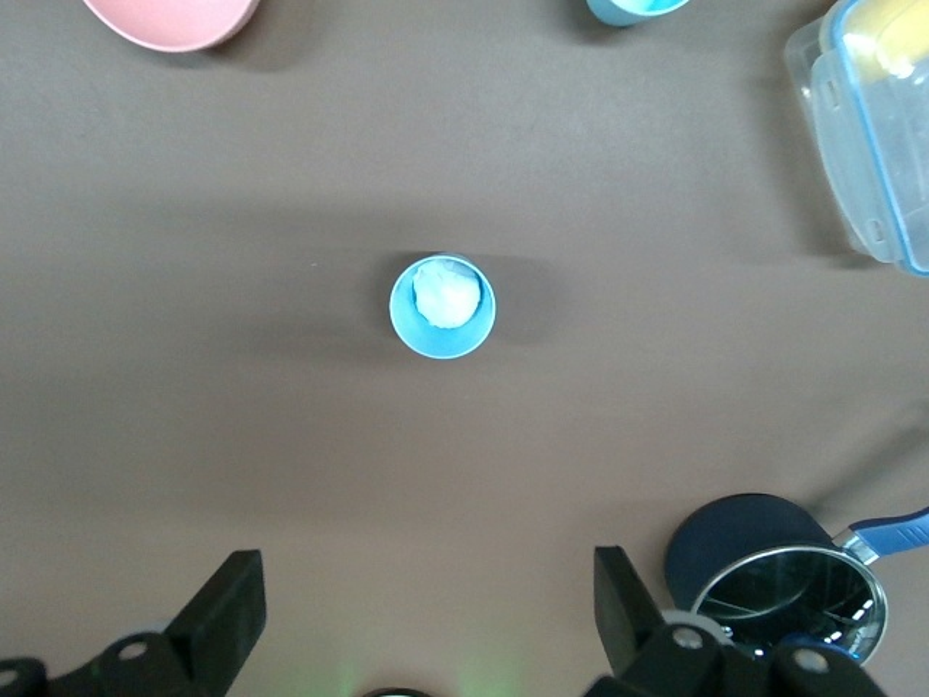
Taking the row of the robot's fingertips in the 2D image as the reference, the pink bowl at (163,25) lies above it.
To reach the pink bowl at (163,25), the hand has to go left.
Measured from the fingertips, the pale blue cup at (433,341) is 309 millimeters away.
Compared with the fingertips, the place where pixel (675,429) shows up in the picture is higher.
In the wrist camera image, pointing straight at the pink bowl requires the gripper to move up.
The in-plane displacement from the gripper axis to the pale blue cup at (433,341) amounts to 15 millimeters to the left and 32 millimeters up.
